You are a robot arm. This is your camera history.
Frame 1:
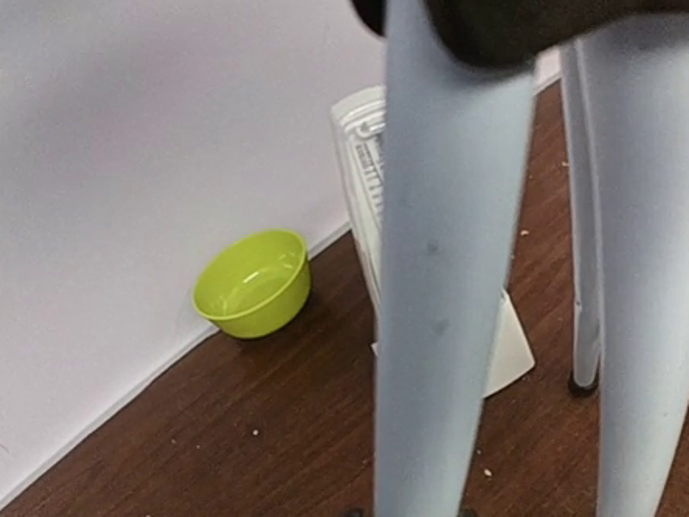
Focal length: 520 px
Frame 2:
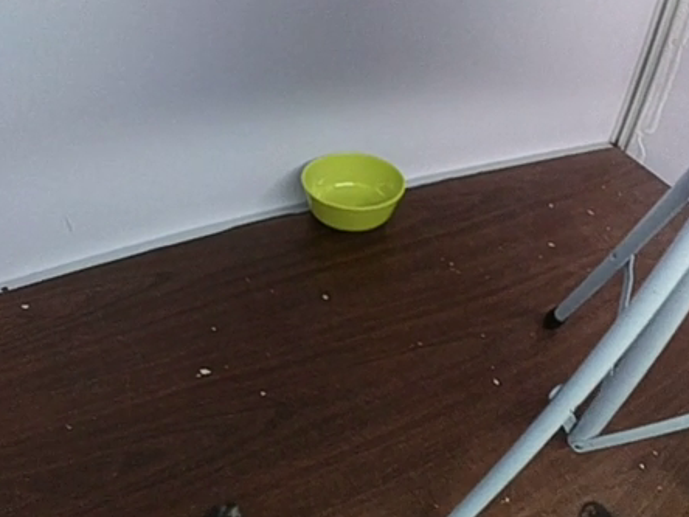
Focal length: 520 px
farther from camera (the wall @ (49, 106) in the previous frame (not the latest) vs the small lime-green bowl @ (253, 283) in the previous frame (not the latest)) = small lime-green bowl
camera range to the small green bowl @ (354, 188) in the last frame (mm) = 611
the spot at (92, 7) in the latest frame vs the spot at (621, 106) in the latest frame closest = spot at (92, 7) in the latest frame
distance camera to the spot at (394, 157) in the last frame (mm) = 664
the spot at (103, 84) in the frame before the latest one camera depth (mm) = 392
